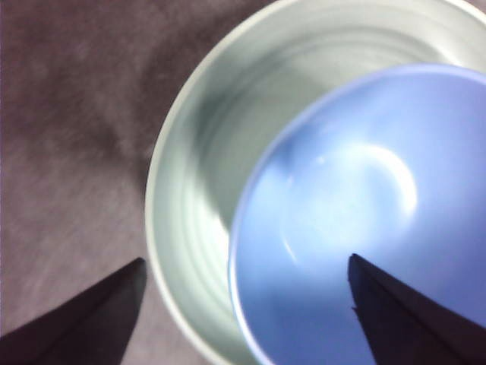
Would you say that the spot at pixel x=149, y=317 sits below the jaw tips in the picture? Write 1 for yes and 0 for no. 1
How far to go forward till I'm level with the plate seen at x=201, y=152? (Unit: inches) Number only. 1.9
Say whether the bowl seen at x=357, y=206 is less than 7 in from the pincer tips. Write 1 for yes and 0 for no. 1
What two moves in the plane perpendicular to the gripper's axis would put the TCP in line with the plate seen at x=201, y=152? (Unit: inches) left 0.9, then up 1.1
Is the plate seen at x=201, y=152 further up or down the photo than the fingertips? up
